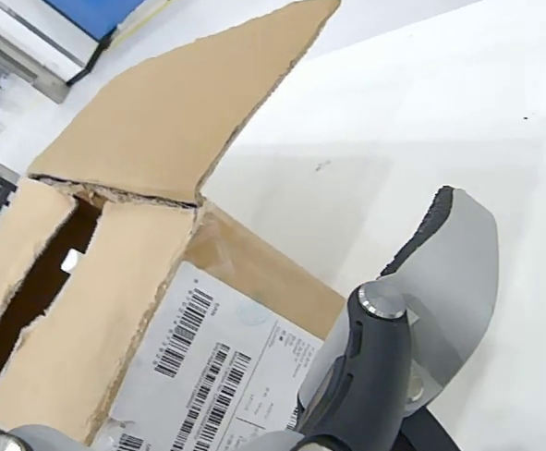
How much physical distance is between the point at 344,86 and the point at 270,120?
0.288ft

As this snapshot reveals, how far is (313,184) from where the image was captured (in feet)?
1.242

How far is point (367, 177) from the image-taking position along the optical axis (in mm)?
342

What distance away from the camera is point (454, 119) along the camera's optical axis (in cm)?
31.6

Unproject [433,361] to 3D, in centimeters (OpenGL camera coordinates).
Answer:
(2.7, -2.3, -8.5)

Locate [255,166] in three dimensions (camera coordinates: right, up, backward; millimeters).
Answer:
(-21, 55, -444)

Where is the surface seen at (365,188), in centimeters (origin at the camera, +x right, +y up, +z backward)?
(6.4, 2.6, -34.0)

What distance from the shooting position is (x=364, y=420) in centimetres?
6.9

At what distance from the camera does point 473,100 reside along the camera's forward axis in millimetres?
313

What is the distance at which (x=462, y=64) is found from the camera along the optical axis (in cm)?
33.2

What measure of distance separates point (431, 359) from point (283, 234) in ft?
0.950

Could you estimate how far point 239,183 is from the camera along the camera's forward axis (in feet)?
1.467

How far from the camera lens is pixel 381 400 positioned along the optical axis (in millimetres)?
71

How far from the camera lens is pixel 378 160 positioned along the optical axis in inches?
13.54
